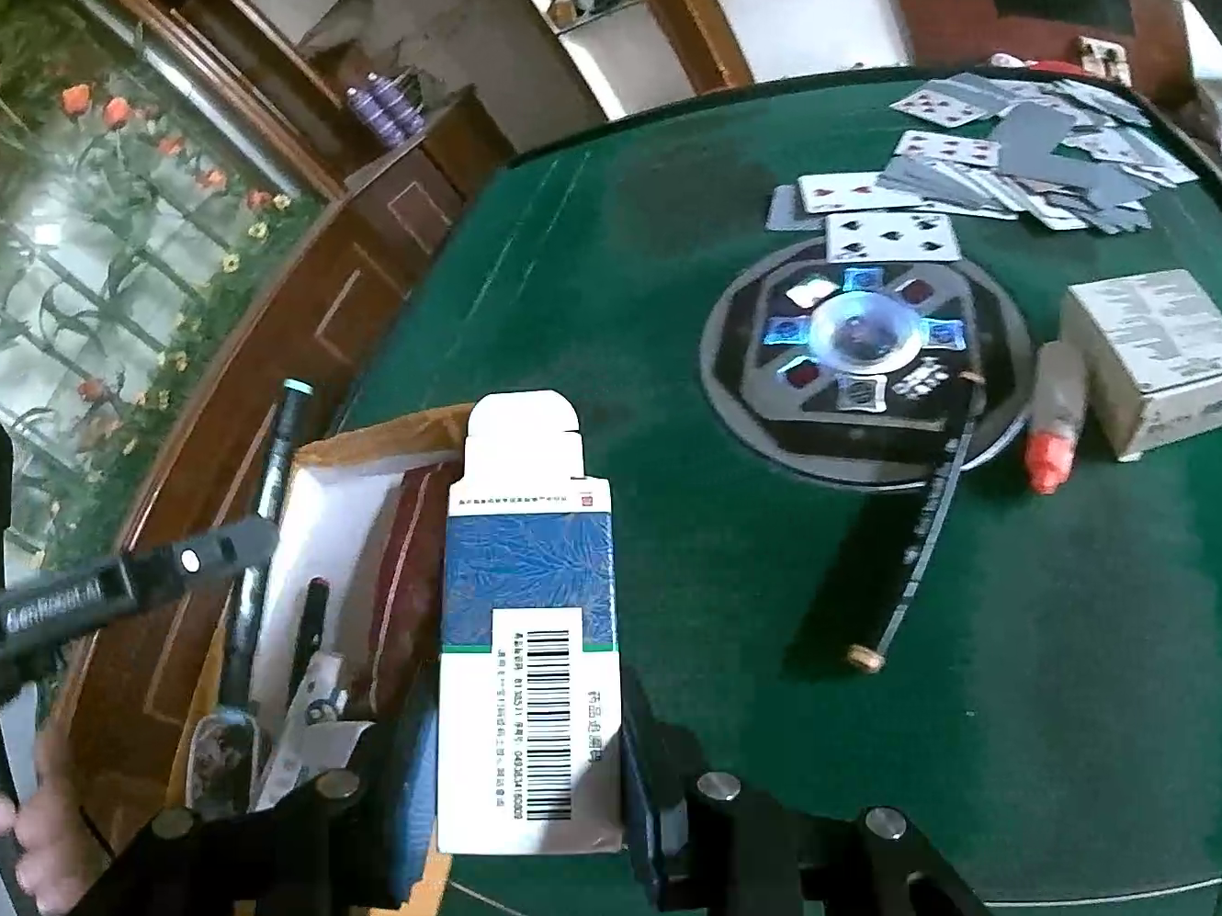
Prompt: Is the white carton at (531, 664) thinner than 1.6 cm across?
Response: no

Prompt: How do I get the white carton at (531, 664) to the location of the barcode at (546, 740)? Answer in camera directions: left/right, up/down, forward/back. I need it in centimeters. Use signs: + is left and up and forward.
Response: -0.3, -1.4, -0.6

